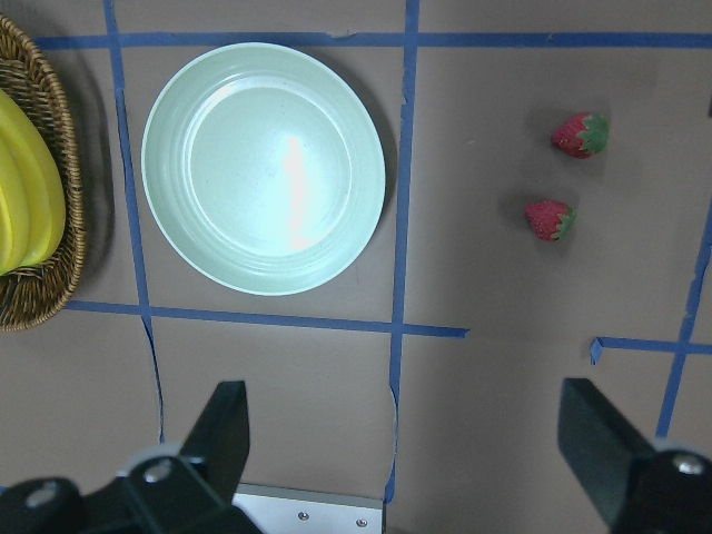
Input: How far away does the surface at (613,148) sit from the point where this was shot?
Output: Its depth is about 15.3 inches.
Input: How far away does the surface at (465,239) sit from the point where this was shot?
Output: Its depth is about 16.8 inches.
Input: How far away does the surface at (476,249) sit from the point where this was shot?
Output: Its depth is about 16.8 inches.
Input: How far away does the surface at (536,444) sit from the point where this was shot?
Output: Its depth is about 18.8 inches.
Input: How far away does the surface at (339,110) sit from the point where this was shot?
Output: Its depth is about 15.4 inches.
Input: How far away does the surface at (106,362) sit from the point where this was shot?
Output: Its depth is about 20.2 inches.
